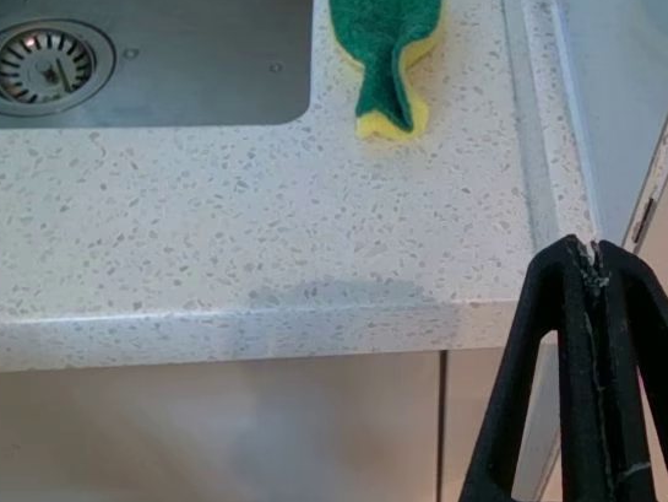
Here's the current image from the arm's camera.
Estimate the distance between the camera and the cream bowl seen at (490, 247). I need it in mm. I can't see the cream bowl here.
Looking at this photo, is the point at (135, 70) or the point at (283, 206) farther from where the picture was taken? the point at (135, 70)
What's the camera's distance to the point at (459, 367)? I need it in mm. 358 mm
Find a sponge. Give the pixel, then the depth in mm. (385, 39), 380 mm
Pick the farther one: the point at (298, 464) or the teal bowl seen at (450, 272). No teal bowl in view, so I can't say.
